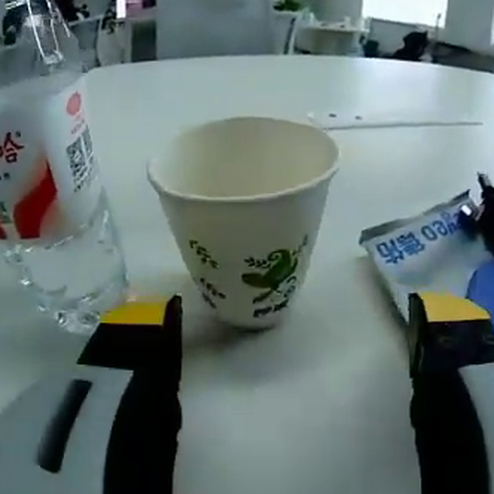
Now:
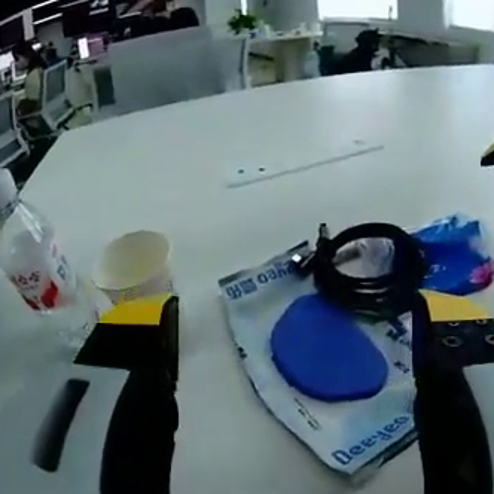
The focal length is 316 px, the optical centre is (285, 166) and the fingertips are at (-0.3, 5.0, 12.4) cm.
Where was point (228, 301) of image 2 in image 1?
[382, 265]
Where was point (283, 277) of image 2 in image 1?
[454, 234]
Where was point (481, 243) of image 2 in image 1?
out of view
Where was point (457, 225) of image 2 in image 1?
out of view
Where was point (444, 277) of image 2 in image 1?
out of view
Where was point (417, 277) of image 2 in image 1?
out of view
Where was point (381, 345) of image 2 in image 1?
out of view
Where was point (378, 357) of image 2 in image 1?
out of view
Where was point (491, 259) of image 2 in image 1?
out of view
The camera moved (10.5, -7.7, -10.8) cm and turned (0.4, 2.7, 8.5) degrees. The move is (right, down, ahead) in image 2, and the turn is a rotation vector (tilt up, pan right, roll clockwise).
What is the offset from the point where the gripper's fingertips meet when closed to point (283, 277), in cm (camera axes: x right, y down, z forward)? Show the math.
Match in image 1: (454, 234)
Lens distortion: too large to triangulate
Estimated depth ≈ 28.7 cm
Right of the camera ≈ -0.2 cm
Down from the camera ≈ 10.6 cm
From the fingertips = (right, down, depth) − fingertips = (-0.2, 10.6, 28.7) − (-0.3, 5.0, 12.4) = (0.1, 5.6, 16.3) cm
Between the fingers? no
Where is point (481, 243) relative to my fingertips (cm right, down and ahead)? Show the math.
Match in image 1: out of view, so can't triangulate
Estimated depth ≈ 28.2 cm
Right of the camera ≈ 20.9 cm
Down from the camera ≈ 8.2 cm
From the fingertips = (right, down, depth) − fingertips = (20.9, 8.2, 28.2) − (-0.3, 5.0, 12.4) = (21.2, 3.2, 15.8) cm
Between the fingers? no
